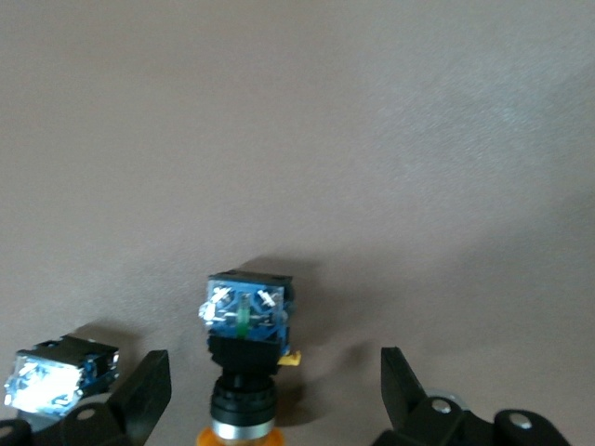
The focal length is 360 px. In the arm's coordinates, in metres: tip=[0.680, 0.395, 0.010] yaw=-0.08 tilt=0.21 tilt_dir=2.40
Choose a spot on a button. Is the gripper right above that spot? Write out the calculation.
Button: at (244, 339)
Going straight down, the gripper lands at: (275, 355)
Gap right in the image ≈ -0.009 m
Gap up in the image ≈ 0.012 m
Image right, in the arm's axes = (cos(yaw), sin(yaw)) = (cos(-0.08), sin(-0.08)) = (0.997, -0.080)
Image up, in the arm's axes = (-sin(yaw), cos(yaw)) = (0.080, 0.997)
Move = gap right * image right + gap up * image up = -0.009 * (0.997, -0.080) + 0.012 * (0.080, 0.997) = (-0.008, 0.013) m
New position = tip + move = (0.680, 0.395) + (-0.008, 0.013) = (0.672, 0.408) m
Distance to move = sqrt((-0.008)^2 + 0.013^2) = 0.015 m
Lined up (within 0.02 m)? 0.015 < 0.02, so yes
